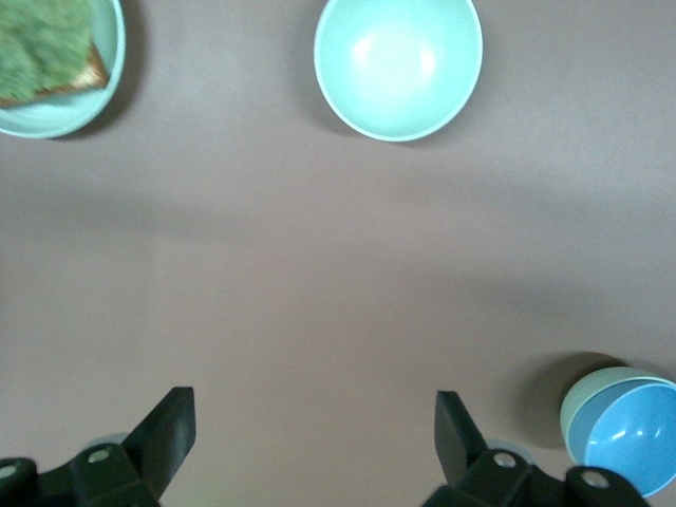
Query: Sideways adjustment for the green bowl at pixel (55, 116)? Say it as you would aloud.
Result: twenty-seven centimetres left
Query: Along the direction of approach, how far does the green bowl at pixel (55, 116) lie ahead of the tips? Say it as you would aloud.
Result: twenty-five centimetres
